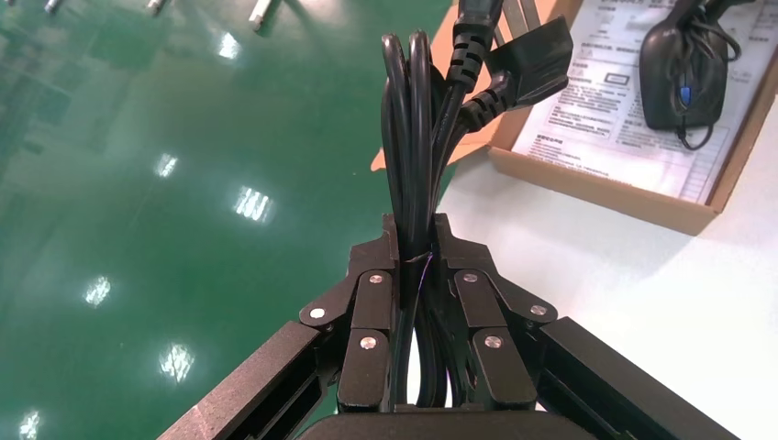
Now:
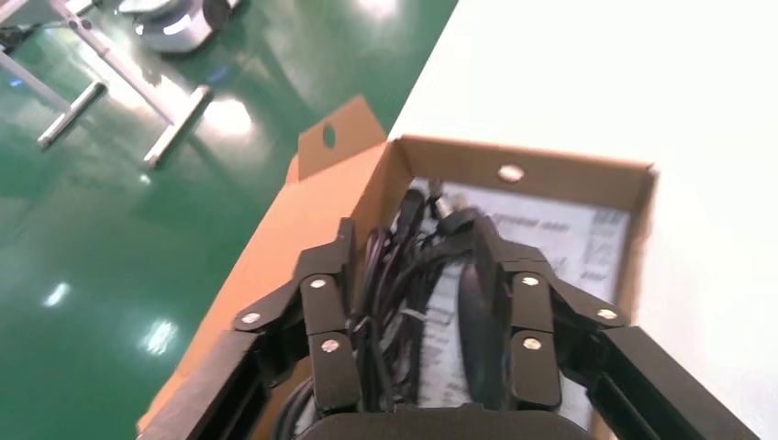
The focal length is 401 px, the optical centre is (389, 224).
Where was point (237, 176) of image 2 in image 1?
[338, 32]
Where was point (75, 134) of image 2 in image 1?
out of view
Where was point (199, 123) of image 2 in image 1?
out of view
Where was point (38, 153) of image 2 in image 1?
[151, 18]
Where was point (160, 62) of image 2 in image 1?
out of view
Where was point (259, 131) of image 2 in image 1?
out of view
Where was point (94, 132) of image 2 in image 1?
out of view
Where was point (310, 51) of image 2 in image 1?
out of view
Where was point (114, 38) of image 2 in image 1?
out of view
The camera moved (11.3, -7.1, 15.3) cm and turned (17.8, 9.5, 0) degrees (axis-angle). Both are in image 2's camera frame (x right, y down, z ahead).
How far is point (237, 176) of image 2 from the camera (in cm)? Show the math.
Same point in image 1: (338, 32)
Lens distortion: small
Corrected for the turn = (338, 32) rotated by (-17.8, -9.5, 0) degrees = (276, 166)
Disparity in x = 276 - 237 = 39 px
Pixels from centre = 276 - 389 = -113 px
Depth = (focal length * move right - pixels from centre * move ahead) / disparity = (401 * 11.3 - (-113) * 15.3) / 39 = (4531.3 - (-1728.9)) / 39 = 6260.2 / 39 = 160.5 cm
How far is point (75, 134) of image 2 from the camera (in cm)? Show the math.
Same point in image 1: out of view, so can't triangulate
Depth by eye: about 197.0 cm
